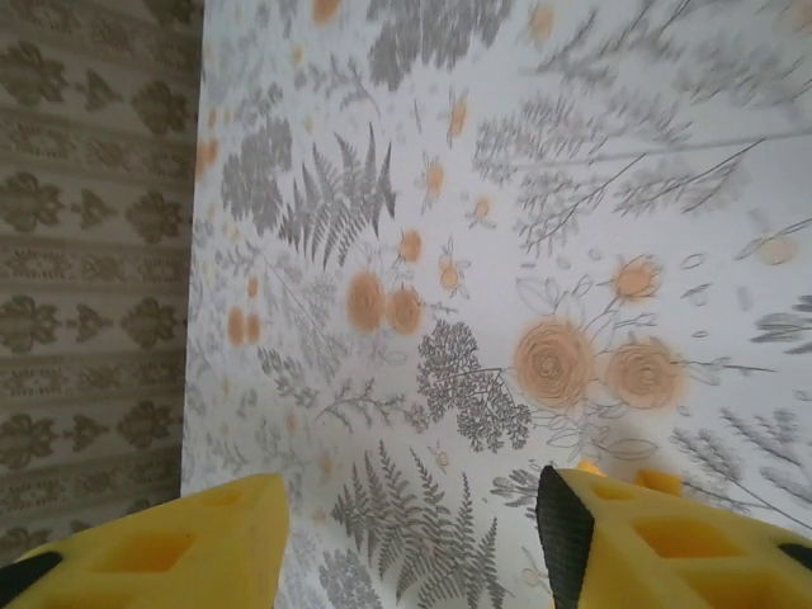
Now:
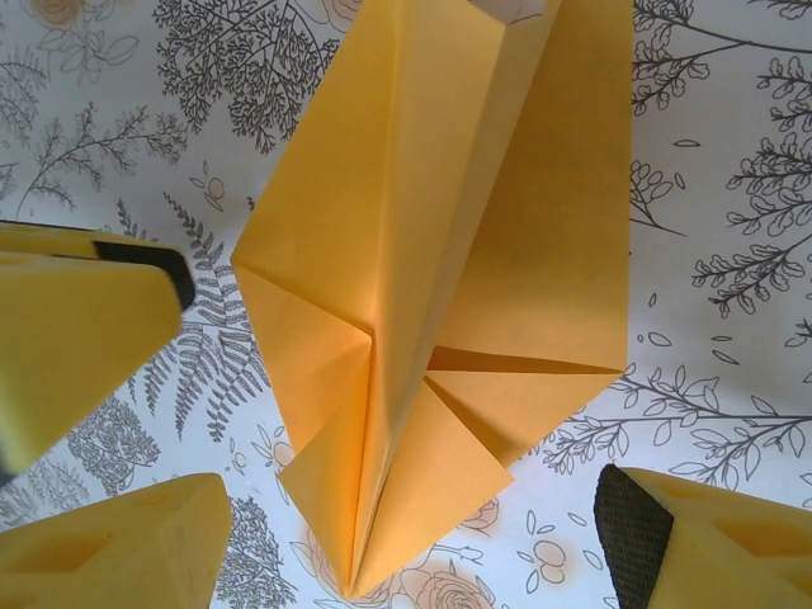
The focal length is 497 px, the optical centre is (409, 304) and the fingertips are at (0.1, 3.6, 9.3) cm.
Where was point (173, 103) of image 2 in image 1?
[423, 399]
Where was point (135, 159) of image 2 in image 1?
[394, 420]
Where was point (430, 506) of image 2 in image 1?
out of view
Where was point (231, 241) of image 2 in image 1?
[449, 494]
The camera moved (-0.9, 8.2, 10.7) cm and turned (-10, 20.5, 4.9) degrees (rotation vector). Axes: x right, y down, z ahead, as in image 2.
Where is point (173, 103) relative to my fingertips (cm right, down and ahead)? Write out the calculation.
In image 1: (423, 399)
Lens distortion: small
With the camera's turn undone = (423, 399) rotated by (10, -20.5, -4.9) degrees = (245, 319)
Disparity in y = 319 - 103 = 216 px
Pixels from centre = 319 - 304 = 15 px
Depth = (focal length * move down - pixels from centre * move ahead) / disparity = (497 * 8.2 - 15 * 10.7) / 216 = (4075.4 - 160.5) / 216 = 3914.9 / 216 = 18.1 cm
Right of the camera = (x - centre x) * depth / focal length = (173 - 409) * 18.1 / 497 = -8.6 cm
Down from the camera = (y - centre y) * depth / focal length = (103 - 304) * 18.1 / 497 = -7.3 cm
Offset = (right, down, depth) - fingertips = (-8.6, -7.3, 18.1) - (0.1, 3.6, 9.3) = (-8.7, -10.9, 8.8) cm
If I closed now, would that point be between the fingertips? no
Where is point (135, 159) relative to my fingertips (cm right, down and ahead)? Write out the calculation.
In image 1: (394, 420)
Lens distortion: small
With the camera's turn undone = (394, 420) rotated by (10, -20.5, -4.9) degrees = (216, 345)
Disparity in y = 345 - 159 = 186 px
Pixels from centre = 345 - 304 = 41 px
Depth = (focal length * move down - pixels from centre * move ahead) / disparity = (497 * 8.2 - 41 * 10.7) / 186 = (4075.4 - 438.7) / 186 = 3636.7 / 186 = 19.6 cm
Right of the camera: about -11.0 cm
Down from the camera: about -5.8 cm
Offset = (right, down, depth) - fingertips = (-11.0, -5.8, 19.6) - (0.1, 3.6, 9.3) = (-11.1, -9.4, 10.3) cm
If I closed now, would that point be between the fingertips? no
